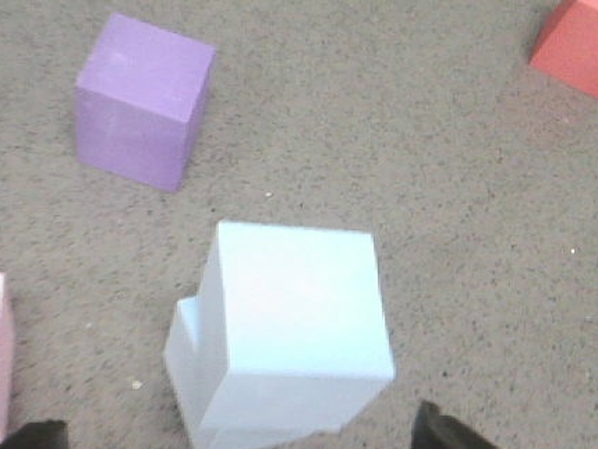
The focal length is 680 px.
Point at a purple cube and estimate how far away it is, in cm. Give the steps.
Position in the image: (141, 91)
Opposite edges: (115, 171), (164, 29)
Size in the image = √((164 - 115)² + (171 - 29)²) = 150 px
Physical size ≈ 8.1 cm
Distance = focal length · physical size / size in the image = 680 · 8.1 / 150 = 36.7 cm
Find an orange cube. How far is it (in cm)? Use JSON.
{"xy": [593, 41], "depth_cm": 49.1}
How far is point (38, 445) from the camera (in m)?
0.10
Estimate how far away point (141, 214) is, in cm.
38.6
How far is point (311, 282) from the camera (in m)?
0.24
